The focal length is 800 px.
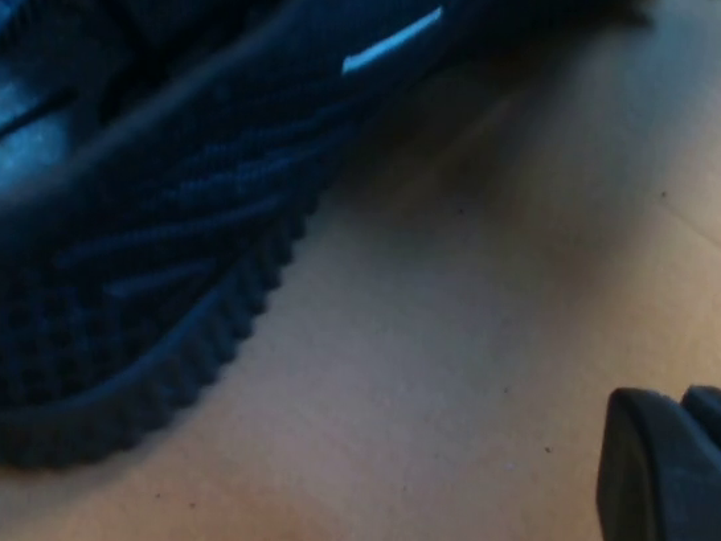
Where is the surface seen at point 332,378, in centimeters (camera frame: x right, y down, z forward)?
(-0.7, 2.7, 20.1)

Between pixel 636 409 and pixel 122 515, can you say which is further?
pixel 122 515

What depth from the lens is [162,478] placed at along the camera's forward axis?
0.631 feet

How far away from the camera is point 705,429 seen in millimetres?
97

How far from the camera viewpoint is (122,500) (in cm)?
19.1

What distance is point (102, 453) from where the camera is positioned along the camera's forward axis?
0.193 metres

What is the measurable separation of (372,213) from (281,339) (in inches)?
1.71

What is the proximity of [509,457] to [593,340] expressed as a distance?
0.129 ft

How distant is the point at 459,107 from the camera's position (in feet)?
0.759

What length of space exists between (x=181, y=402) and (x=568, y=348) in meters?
0.101

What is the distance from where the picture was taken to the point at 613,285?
0.720ft

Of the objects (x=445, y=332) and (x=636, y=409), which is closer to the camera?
(x=636, y=409)

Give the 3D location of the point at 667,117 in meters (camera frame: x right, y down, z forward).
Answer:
(0.089, -0.045, 0.235)

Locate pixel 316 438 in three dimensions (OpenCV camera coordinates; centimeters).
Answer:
(-1.1, 4.1, 19.7)

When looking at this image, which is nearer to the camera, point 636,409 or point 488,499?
point 636,409

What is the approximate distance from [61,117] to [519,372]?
13.9cm

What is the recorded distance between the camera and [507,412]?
20.6 centimetres

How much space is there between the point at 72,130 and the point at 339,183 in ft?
0.237

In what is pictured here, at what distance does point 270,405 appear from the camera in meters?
0.198

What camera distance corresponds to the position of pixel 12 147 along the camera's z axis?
0.214 m

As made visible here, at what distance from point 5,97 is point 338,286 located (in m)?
0.102
